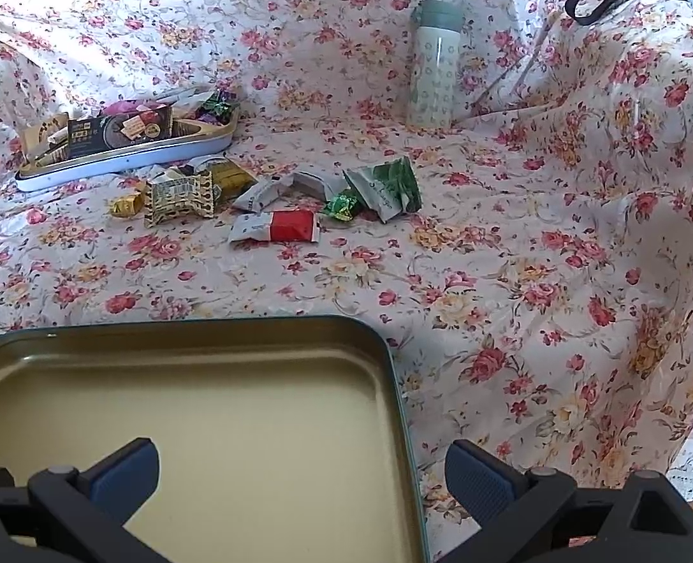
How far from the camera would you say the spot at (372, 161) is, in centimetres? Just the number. 53.4
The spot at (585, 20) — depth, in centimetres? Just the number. 44.0
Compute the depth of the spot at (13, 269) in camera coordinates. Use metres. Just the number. 0.384
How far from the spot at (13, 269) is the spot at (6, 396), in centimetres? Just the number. 16.2
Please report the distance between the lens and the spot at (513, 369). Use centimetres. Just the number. 31.0
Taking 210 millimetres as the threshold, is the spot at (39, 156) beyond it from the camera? Yes.
